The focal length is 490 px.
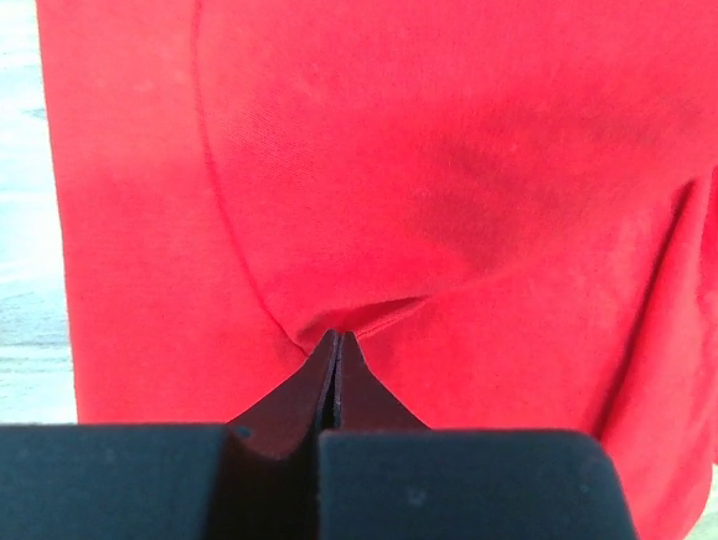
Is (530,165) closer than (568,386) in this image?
Yes

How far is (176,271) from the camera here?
0.554 feet

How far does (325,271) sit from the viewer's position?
17.7cm

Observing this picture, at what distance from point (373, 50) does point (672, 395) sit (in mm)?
191

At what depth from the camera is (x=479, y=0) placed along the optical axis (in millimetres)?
164

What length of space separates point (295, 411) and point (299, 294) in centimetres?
9.3

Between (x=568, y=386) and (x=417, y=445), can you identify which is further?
(x=568, y=386)

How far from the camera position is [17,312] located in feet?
0.584

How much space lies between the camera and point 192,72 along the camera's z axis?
163 millimetres

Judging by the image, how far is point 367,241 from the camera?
0.585 ft

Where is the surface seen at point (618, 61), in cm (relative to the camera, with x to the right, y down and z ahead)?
(9.1, -7.3, 17.0)

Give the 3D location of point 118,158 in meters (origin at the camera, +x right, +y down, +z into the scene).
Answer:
(-0.081, -0.038, 0.164)

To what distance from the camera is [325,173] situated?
17.3 centimetres

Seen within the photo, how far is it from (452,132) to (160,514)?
0.542ft

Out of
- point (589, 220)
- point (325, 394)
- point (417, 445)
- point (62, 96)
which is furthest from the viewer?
point (589, 220)

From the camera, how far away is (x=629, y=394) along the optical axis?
0.207 m

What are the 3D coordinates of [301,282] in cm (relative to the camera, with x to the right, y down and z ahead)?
(-2.1, 0.5, 17.6)

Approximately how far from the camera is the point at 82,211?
164 millimetres

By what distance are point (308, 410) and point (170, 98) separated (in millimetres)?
126

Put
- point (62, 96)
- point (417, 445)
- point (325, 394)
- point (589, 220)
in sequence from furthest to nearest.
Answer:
1. point (589, 220)
2. point (62, 96)
3. point (325, 394)
4. point (417, 445)

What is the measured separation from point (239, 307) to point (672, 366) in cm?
18.5

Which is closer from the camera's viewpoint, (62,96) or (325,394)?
(325,394)

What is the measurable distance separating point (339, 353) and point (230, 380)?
0.071m
